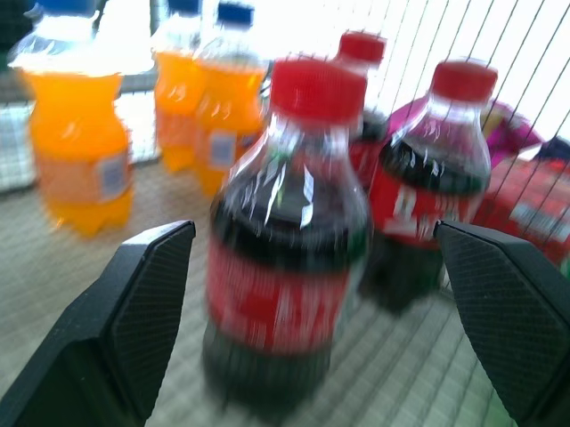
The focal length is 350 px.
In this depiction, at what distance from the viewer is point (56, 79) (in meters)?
0.21

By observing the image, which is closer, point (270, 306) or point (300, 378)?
point (270, 306)

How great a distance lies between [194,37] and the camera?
315 millimetres

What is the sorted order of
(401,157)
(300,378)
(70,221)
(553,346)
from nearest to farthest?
(553,346), (300,378), (401,157), (70,221)

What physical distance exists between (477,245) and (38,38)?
0.807ft

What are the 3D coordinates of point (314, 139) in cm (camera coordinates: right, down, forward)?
(1.2, -2.5, 12.3)

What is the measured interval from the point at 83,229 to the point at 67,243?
0.02m

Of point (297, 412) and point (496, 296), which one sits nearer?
point (496, 296)

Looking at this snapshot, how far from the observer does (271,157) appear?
0.426 feet

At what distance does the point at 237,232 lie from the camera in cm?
12.5

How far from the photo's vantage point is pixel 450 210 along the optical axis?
19.4cm

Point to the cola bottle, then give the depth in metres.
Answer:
(285, 240), 0.119 metres

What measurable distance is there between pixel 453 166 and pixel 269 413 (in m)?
0.16

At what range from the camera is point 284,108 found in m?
0.12

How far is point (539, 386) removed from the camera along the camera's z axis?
6.3cm

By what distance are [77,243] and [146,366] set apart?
0.737 feet

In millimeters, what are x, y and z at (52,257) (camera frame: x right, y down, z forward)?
(-158, 32, 241)

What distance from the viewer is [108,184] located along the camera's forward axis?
0.811ft
